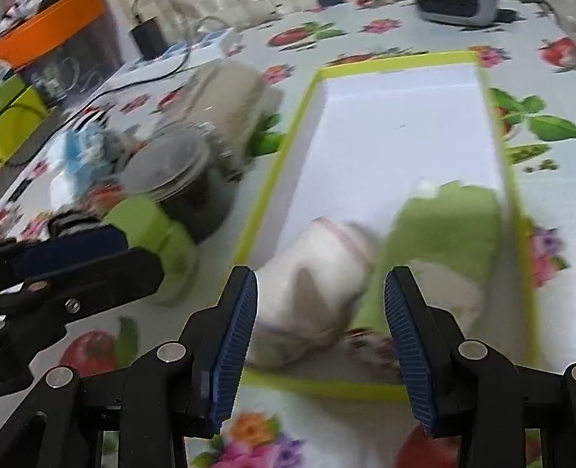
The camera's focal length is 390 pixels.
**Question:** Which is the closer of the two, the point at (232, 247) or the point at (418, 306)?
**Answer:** point at (418, 306)

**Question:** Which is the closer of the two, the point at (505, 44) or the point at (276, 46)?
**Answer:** point at (505, 44)

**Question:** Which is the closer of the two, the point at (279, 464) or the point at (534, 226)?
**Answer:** point at (279, 464)

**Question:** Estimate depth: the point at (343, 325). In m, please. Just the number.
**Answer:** 0.183

